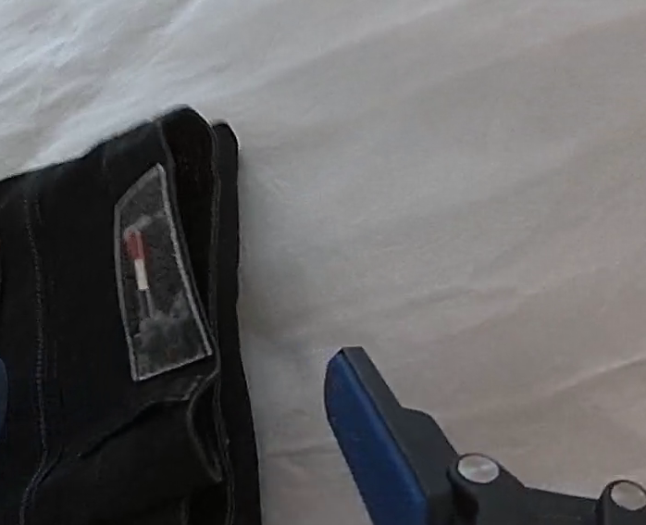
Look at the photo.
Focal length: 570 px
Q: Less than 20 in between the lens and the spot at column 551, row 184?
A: yes
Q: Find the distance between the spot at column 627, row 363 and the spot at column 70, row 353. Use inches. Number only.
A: 8.8
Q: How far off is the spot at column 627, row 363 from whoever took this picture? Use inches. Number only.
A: 7.7
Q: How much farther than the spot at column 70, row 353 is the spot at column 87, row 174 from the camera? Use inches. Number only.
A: 1.3
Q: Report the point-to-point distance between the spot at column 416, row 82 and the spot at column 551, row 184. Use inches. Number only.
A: 3.9
